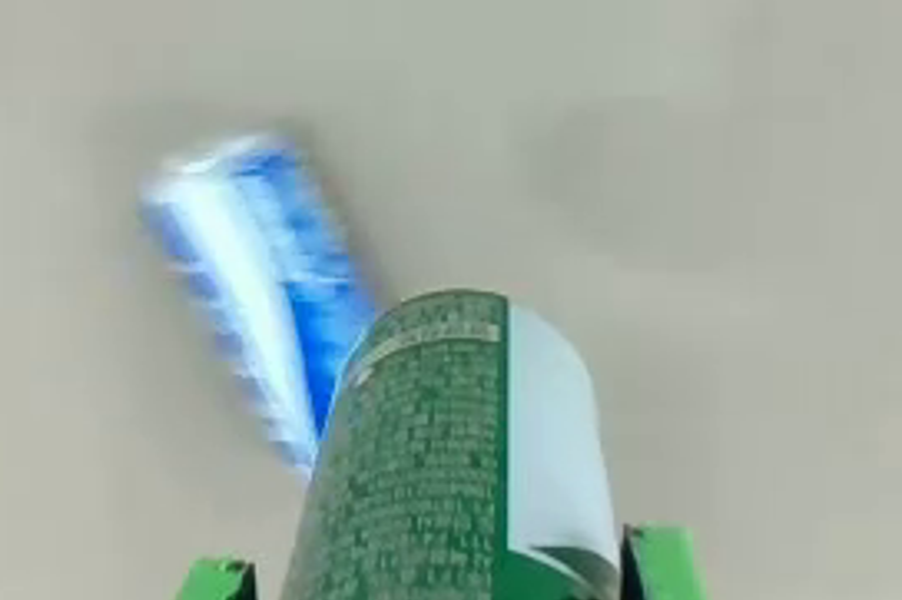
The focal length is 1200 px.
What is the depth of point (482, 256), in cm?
41.2
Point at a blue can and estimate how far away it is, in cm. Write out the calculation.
Position in the image: (250, 233)
Endpoints: (215, 332), (350, 255)
Size in pixels = sqrt((350 - 215)^2 + (332 - 255)^2) = 155 px
Real size: about 4.8 cm
Depth = focal length * real size / size in pixels = 1200 * 4.8 / 155 = 37.2 cm
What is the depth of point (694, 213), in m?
0.391
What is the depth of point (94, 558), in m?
0.494
